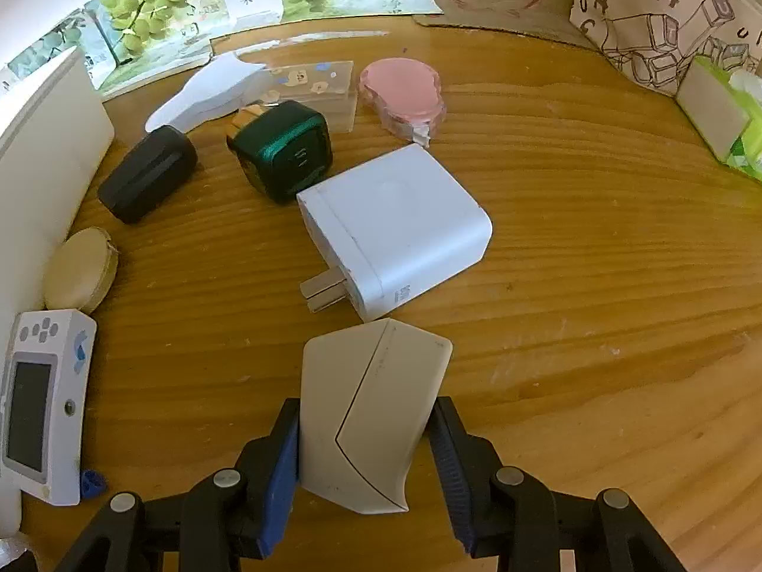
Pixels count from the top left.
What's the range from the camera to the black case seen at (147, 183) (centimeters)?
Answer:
~15.6 centimeters.
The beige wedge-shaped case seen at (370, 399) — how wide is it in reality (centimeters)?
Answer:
~3.7 centimeters.
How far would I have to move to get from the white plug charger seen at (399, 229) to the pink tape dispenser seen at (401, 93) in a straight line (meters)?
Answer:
~0.107 meters.
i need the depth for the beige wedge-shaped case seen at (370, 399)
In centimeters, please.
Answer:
~10.1 centimeters.
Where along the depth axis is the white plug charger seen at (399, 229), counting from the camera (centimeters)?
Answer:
~12.0 centimeters.
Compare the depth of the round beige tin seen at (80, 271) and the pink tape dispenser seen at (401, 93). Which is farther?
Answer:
The pink tape dispenser.
